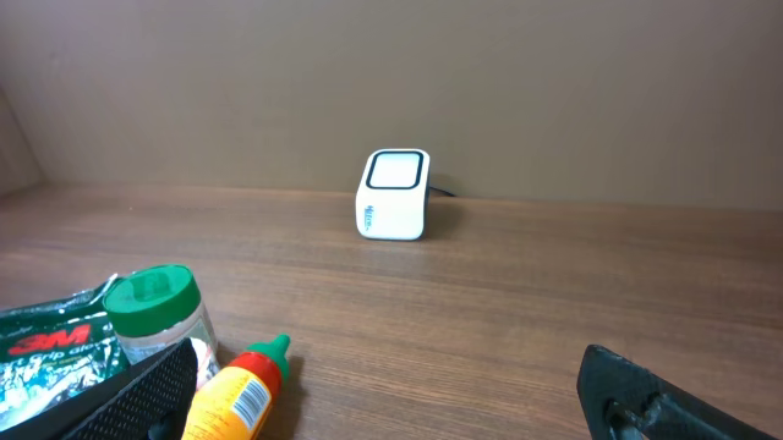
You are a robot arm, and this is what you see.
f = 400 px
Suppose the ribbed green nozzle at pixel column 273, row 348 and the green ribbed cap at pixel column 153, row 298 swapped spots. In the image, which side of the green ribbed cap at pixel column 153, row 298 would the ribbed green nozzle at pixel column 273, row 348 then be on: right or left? Left.
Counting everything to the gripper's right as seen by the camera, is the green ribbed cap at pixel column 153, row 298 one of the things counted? No.
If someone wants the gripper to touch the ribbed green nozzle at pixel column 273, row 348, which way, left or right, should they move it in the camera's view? Left.
